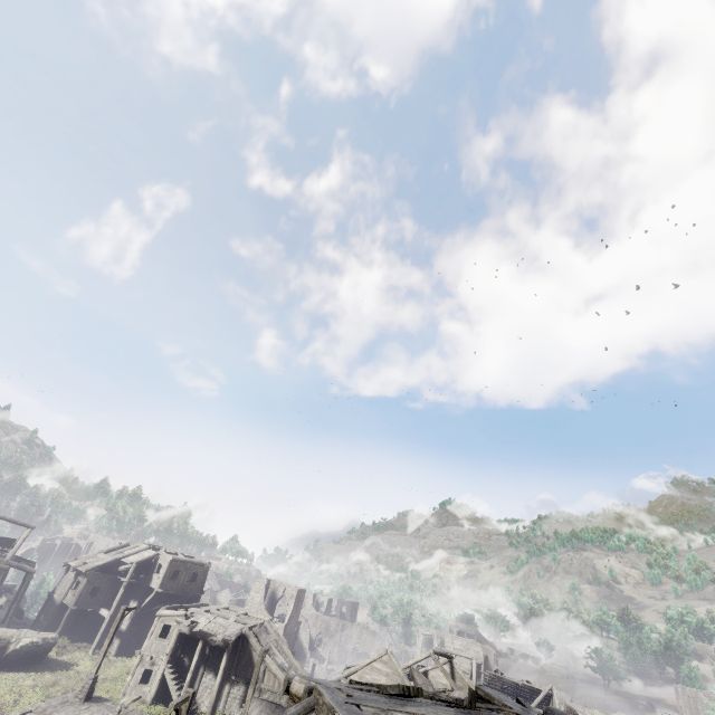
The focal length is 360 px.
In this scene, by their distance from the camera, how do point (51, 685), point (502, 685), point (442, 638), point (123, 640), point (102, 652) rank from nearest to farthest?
1. point (102, 652)
2. point (51, 685)
3. point (123, 640)
4. point (502, 685)
5. point (442, 638)

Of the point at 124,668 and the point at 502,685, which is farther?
the point at 502,685

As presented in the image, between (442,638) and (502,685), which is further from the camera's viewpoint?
(442,638)

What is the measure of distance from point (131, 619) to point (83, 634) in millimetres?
5622

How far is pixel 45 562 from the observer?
3017 inches

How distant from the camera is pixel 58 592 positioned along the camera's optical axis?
3622 cm

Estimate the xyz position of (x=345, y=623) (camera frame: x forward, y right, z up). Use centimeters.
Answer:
(7712, -253, -5748)

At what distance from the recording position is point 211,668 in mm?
28875

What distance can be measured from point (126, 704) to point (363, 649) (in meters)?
63.4

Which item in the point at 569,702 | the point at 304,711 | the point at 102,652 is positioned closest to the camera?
the point at 304,711

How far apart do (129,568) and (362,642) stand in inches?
2360

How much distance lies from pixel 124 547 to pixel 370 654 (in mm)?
59561

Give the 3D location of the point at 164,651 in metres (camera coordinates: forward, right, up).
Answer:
(28.16, -15.18, -23.18)

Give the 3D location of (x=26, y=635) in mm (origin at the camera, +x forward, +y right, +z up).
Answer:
(27656, -25625, -21477)

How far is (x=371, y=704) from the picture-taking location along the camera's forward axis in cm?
565

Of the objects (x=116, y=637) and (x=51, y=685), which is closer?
(x=51, y=685)

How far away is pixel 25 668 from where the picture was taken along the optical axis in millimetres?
27203

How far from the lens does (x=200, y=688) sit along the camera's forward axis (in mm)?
28281

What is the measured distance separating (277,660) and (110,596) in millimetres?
19642

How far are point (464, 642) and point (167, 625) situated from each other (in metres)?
49.4

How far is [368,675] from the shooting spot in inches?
1222

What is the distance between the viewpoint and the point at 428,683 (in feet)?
30.0

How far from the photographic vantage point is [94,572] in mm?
35688
